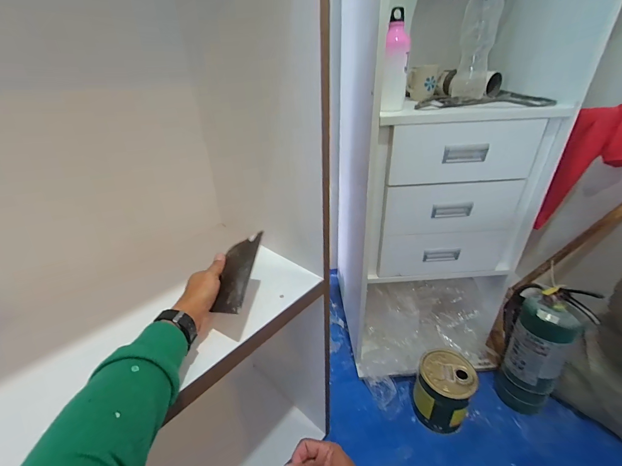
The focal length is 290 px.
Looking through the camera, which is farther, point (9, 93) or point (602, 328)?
point (602, 328)

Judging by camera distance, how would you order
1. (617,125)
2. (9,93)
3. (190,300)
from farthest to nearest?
(617,125)
(9,93)
(190,300)

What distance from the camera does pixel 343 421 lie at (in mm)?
919

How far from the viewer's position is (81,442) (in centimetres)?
24.2

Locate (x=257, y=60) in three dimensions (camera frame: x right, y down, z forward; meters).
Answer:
(-0.085, -0.273, 0.458)

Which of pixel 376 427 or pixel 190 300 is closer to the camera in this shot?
pixel 190 300

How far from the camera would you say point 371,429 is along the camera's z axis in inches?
36.06

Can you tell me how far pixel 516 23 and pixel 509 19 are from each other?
3.6 cm

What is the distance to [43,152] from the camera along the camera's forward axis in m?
0.572

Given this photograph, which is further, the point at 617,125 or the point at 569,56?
the point at 617,125

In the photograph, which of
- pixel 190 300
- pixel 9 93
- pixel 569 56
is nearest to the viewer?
pixel 190 300

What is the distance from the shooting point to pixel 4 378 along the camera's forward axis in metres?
0.493

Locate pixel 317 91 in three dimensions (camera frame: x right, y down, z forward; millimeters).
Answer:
(10, -203, 413)

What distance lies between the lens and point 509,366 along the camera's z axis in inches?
37.04

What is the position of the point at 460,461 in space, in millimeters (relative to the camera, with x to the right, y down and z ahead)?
(436, 664, 839)

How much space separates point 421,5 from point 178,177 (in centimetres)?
95.7

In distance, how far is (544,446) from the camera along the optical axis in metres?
0.861

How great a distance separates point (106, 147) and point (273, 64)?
446 mm

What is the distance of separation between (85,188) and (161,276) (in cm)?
25.6

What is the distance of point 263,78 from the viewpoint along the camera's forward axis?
463mm

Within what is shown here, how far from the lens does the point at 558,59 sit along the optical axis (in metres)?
0.718

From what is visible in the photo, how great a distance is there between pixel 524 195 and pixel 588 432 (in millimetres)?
760

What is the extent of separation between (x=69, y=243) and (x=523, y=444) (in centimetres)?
133.2
